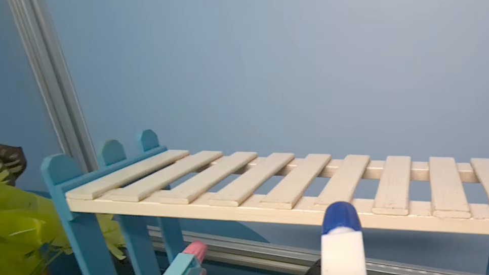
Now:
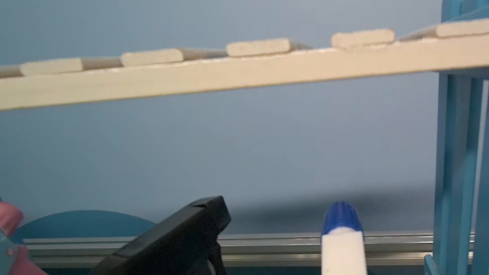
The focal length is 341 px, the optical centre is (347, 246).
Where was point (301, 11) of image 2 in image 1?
[394, 82]
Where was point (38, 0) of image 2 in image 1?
[190, 53]
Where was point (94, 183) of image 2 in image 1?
hidden
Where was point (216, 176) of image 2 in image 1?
hidden
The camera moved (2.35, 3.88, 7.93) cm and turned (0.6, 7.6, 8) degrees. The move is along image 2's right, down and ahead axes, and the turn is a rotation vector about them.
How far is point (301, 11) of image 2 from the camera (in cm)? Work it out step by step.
Same point in image 1: (394, 82)
Lens distortion: small, but non-square pixels can throw off triangulation
Estimated depth ~ 36.1 cm
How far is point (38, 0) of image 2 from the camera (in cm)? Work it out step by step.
Same point in image 1: (190, 53)
Lens distortion: small, but non-square pixels can throw off triangulation
Estimated depth ~ 38.1 cm
